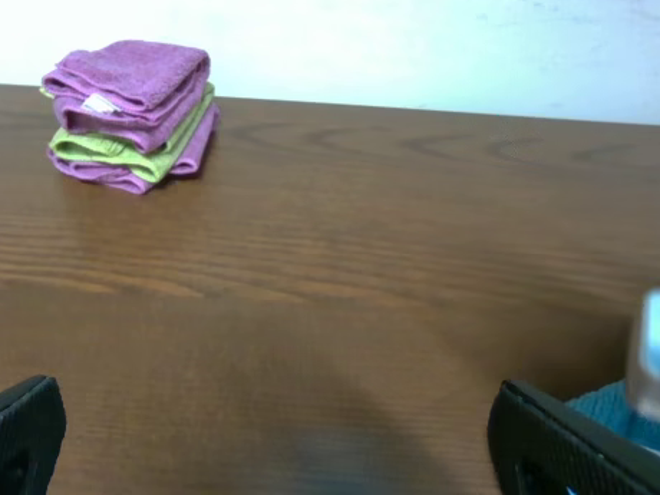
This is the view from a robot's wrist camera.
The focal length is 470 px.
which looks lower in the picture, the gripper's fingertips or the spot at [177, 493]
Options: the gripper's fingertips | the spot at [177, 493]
the spot at [177, 493]
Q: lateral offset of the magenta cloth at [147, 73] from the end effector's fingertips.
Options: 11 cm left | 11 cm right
11 cm left
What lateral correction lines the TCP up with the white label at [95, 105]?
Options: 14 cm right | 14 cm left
14 cm left
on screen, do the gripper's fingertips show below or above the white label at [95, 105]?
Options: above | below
below
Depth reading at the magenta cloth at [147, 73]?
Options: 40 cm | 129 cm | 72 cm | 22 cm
40 cm
